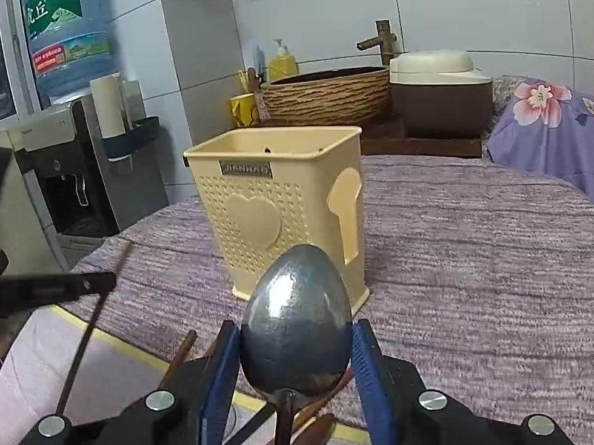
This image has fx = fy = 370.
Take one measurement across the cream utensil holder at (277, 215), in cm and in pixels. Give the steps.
Real span ~ 13.8 cm
Opposite edges: (210, 224), (364, 216)
Apparent span = sqrt((364 - 210)**2 + (224 - 216)**2) = 154 px
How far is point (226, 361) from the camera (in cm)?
9.7
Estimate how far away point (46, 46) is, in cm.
78.3
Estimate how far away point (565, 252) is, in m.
0.324
